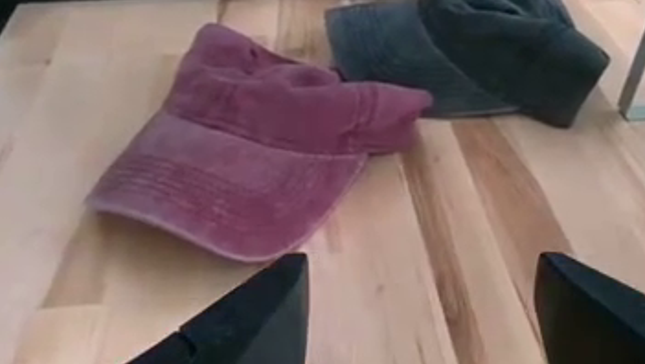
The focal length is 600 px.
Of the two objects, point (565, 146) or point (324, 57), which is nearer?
point (565, 146)

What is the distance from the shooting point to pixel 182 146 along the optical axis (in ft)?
1.157

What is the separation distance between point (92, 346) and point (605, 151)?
347mm

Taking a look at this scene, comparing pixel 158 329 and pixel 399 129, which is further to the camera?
pixel 399 129

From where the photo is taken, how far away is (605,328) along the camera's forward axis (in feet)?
0.251

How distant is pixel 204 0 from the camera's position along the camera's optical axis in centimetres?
58.0

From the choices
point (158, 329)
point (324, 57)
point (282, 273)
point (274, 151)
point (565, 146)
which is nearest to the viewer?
point (282, 273)

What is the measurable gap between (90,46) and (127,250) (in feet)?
0.791

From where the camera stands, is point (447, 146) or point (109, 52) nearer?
point (447, 146)

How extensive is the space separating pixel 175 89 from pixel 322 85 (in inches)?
3.77

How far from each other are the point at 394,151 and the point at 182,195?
0.151 meters

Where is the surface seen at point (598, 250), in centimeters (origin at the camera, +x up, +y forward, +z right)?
(-4.1, 34.4, 16.5)

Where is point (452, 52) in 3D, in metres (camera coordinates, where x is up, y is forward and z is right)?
(0.097, 0.440, 0.099)

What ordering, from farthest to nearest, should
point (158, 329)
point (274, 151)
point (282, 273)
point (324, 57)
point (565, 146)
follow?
point (324, 57) > point (565, 146) > point (274, 151) > point (158, 329) > point (282, 273)

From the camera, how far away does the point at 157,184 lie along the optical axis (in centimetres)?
33.5

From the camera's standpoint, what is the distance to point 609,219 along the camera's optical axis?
0.362 m

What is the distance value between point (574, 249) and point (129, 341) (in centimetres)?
25.5

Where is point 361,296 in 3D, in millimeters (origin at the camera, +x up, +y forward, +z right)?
(-63, 328, 22)

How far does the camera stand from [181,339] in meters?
0.073

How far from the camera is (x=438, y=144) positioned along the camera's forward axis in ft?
1.373

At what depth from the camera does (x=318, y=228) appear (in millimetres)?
365

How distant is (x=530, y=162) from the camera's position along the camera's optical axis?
403 millimetres
